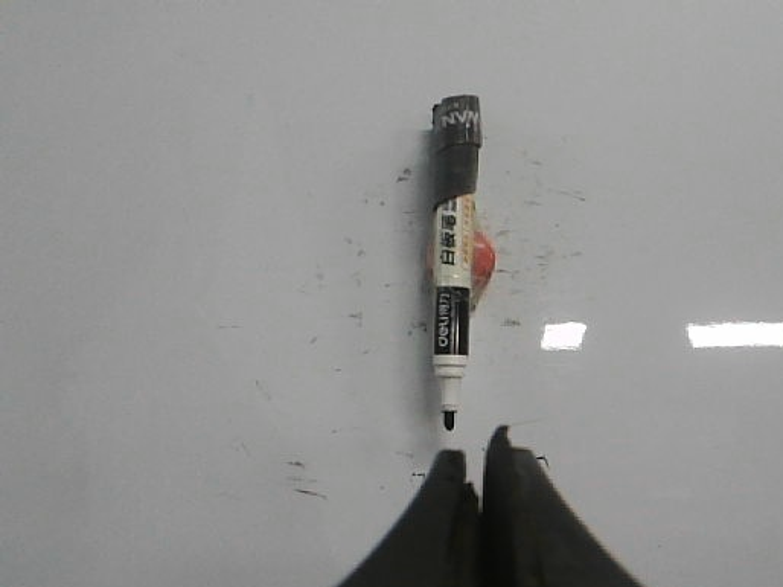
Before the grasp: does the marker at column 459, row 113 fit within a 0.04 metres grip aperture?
yes
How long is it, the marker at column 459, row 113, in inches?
5.1 inches
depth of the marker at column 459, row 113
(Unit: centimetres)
30.6 centimetres
